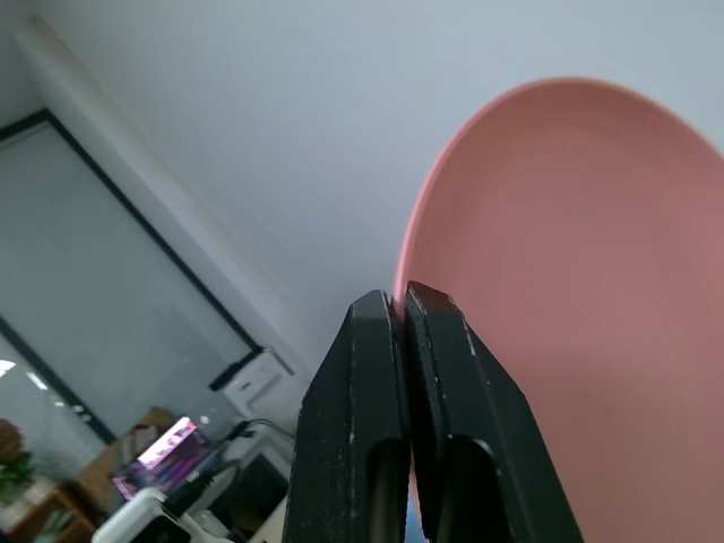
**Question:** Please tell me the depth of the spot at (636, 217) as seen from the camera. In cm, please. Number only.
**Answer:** 16.2

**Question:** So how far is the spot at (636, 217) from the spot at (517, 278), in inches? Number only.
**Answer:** 2.6

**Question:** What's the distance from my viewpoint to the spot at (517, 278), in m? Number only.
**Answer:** 0.133

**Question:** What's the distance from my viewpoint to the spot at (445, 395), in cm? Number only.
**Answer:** 6.4

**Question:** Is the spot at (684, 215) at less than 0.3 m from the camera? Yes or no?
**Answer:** Yes

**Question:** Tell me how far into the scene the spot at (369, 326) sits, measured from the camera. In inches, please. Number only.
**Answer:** 3.0

